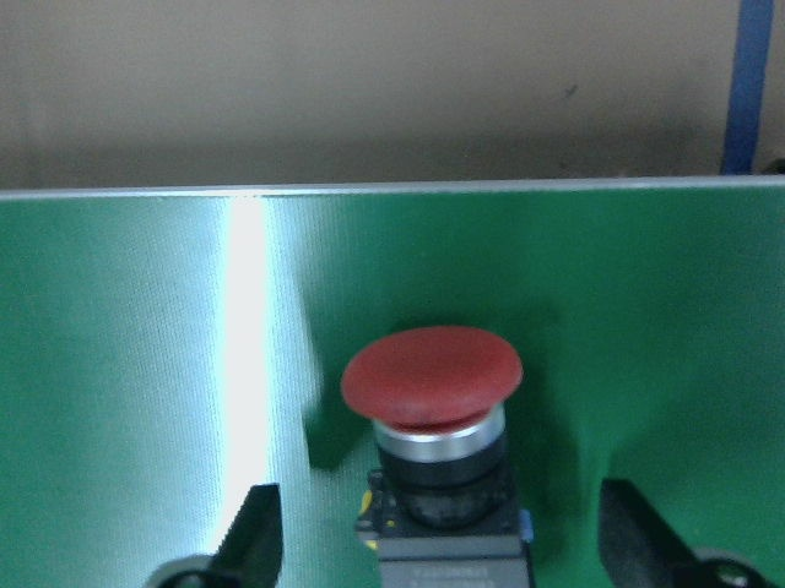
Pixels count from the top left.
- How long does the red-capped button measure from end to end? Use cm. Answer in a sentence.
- The estimate for the length of the red-capped button is 4.0 centimeters.
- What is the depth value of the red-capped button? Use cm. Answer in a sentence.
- The z-distance from the camera to the red-capped button is 12.2 centimeters.
